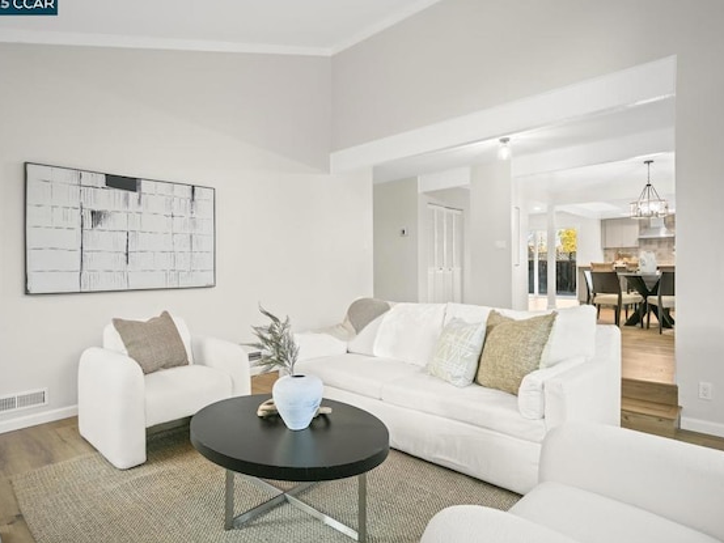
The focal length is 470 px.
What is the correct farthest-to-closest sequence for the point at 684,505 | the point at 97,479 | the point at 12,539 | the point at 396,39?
1. the point at 396,39
2. the point at 97,479
3. the point at 12,539
4. the point at 684,505

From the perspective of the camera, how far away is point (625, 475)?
132cm

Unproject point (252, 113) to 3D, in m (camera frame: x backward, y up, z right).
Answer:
(-4.71, 1.56, -1.08)

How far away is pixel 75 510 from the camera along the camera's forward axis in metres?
2.17

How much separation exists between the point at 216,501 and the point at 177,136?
3.12m

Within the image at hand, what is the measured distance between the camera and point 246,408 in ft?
7.59

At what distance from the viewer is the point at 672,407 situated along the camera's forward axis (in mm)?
3118

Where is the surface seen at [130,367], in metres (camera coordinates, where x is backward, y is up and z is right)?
(-2.58, -0.51, -1.24)

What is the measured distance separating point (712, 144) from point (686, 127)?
191mm

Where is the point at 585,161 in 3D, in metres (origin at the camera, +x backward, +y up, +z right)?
(-6.06, 1.42, 2.90)

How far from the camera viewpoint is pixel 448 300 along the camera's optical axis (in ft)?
28.9

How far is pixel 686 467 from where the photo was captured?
1.24 m

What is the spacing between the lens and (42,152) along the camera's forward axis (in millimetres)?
3442

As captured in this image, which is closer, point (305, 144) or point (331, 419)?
point (331, 419)

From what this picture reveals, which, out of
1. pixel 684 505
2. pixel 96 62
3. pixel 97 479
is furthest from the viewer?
pixel 96 62

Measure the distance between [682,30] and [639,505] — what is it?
3.08 meters

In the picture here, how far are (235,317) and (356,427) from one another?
2.82 metres

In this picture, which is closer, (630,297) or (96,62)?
(96,62)

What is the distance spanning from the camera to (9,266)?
3301 millimetres

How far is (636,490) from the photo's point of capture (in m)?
1.29

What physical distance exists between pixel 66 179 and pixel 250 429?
262 cm

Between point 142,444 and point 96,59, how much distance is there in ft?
9.57

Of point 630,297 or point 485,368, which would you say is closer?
point 485,368
